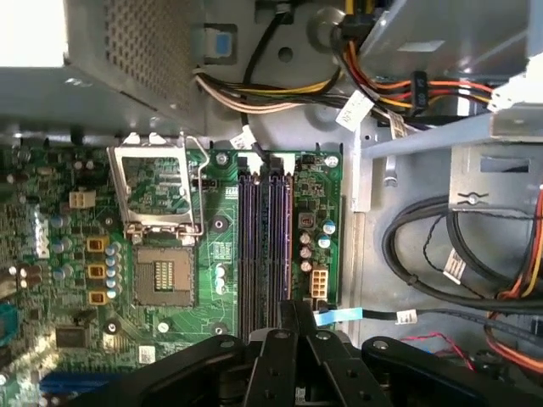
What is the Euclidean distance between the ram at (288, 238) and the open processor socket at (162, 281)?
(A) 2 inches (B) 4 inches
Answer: B
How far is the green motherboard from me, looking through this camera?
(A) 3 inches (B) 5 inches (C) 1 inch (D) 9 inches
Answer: D
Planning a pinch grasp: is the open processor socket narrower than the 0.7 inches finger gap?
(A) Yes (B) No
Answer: B
